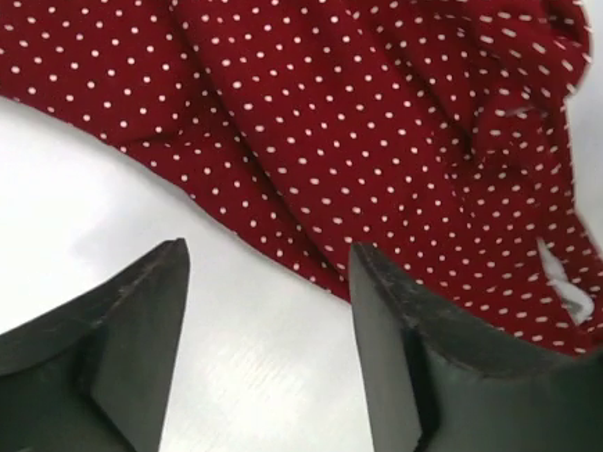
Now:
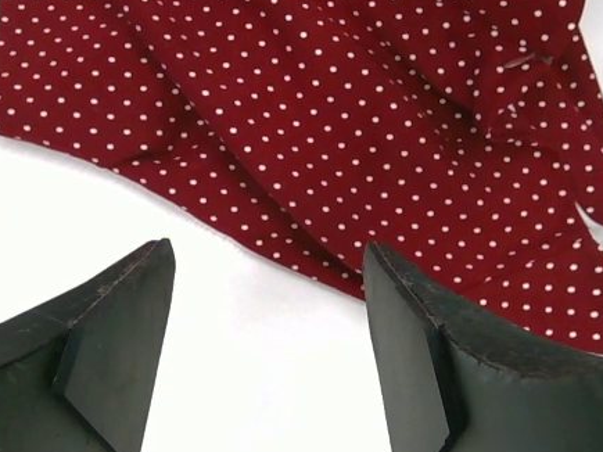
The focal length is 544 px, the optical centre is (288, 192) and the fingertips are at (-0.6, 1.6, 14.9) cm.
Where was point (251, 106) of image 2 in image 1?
[282, 102]
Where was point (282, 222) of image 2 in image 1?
[288, 222]
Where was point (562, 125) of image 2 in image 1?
[538, 167]
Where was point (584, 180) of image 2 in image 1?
[548, 218]
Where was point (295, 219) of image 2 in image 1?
[302, 222]
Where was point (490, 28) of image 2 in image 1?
[500, 72]
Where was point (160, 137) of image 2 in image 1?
[174, 121]
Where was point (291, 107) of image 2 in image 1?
[320, 109]
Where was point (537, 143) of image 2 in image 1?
[517, 179]
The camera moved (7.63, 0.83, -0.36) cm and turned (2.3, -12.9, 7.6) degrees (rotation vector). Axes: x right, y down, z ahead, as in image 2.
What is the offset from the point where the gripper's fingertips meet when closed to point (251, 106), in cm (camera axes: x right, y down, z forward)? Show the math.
In image 1: (282, 102)
Lens distortion: small
Without the rotation = (282, 102) rotated by (-2.3, 12.9, -7.6) degrees = (395, 116)
Disparity in x = 395 - 251 = 144 px
Pixels from centre = 395 - 288 = 107 px
Depth = (focal length * move right - pixels from centre * move ahead) / disparity = (544 * 7.63 - 107 * (-0.36)) / 144 = (4150.72 - (-38.52)) / 144 = 4189.24 / 144 = 29.1 cm
Right of the camera = (x - centre x) * depth / focal length = (251 - 288) * 29.1 / 544 = -2.0 cm
Down from the camera = (y - centre y) * depth / focal length = (106 - 192) * 29.1 / 544 = -4.6 cm
From the fingertips = (right, down, depth) - fingertips = (-2.0, -4.6, 29.1) - (-0.6, 1.6, 14.9) = (-1.4, -6.2, 14.2) cm
Would closing now pinch that exact spot? no
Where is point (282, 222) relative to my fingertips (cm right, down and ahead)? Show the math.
In image 1: (288, 222)
Lens distortion: small
Without the rotation = (288, 222) rotated by (-2.3, 12.9, -7.6) degrees = (418, 237)
Disparity in x = 418 - 282 = 136 px
Pixels from centre = 418 - 288 = 130 px
Depth = (focal length * move right - pixels from centre * move ahead) / disparity = (544 * 7.63 - 130 * (-0.36)) / 136 = (4150.72 - (-46.8)) / 136 = 4197.52 / 136 = 30.9 cm
Right of the camera = (x - centre x) * depth / focal length = (282 - 288) * 30.9 / 544 = -0.3 cm
Down from the camera = (y - centre y) * depth / focal length = (222 - 192) * 30.9 / 544 = 1.7 cm
From the fingertips = (right, down, depth) - fingertips = (-0.3, 1.7, 30.9) - (-0.6, 1.6, 14.9) = (0.3, 0.1, 16.0) cm
Would closing now pinch that exact spot? no
